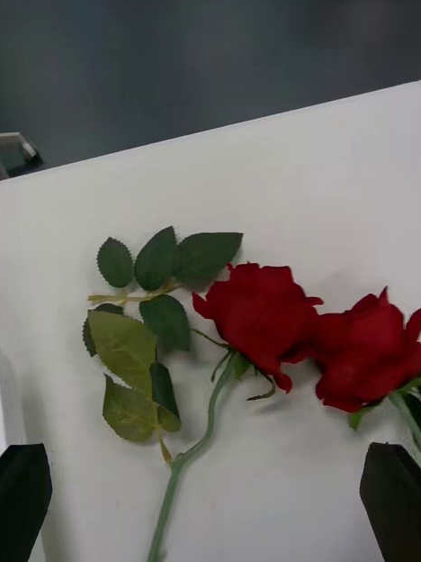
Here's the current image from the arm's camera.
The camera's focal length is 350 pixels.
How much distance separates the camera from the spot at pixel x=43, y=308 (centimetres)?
Approx. 28.5 cm
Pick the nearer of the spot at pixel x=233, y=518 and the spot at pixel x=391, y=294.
The spot at pixel x=233, y=518
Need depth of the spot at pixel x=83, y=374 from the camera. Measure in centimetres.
Approx. 26.5 cm
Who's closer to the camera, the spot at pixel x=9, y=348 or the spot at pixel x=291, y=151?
The spot at pixel x=9, y=348
